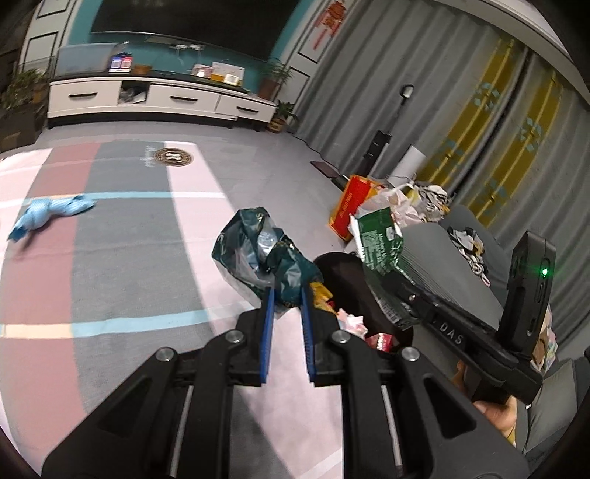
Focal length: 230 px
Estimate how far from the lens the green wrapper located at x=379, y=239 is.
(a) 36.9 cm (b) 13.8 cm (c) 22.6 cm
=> (c)
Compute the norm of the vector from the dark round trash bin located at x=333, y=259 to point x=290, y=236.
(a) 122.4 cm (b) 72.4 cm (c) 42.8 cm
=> (b)
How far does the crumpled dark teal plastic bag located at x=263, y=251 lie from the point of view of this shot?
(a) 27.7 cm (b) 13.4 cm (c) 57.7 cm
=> (b)
